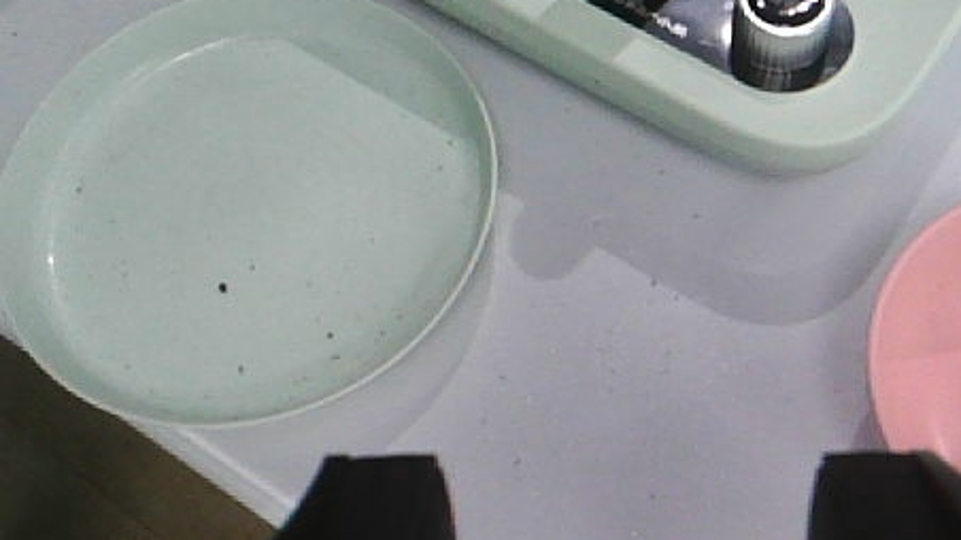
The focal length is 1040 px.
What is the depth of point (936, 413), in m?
0.358
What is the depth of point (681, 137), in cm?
38.4
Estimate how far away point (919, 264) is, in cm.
33.4
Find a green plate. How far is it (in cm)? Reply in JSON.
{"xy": [245, 209], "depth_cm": 40.4}
